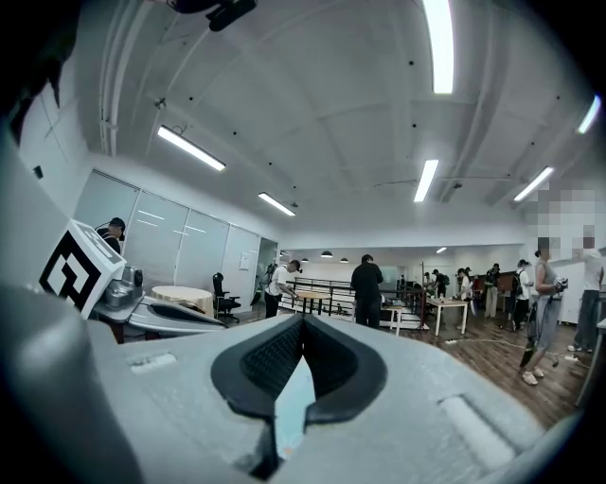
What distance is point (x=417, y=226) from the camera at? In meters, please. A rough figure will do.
3.32 m
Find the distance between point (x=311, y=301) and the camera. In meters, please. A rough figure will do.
3.62 m
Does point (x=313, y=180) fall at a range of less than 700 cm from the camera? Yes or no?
yes
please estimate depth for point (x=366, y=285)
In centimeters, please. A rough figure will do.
228 cm
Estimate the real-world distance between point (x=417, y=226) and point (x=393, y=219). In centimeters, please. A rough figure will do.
69 cm
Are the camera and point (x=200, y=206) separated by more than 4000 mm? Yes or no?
no
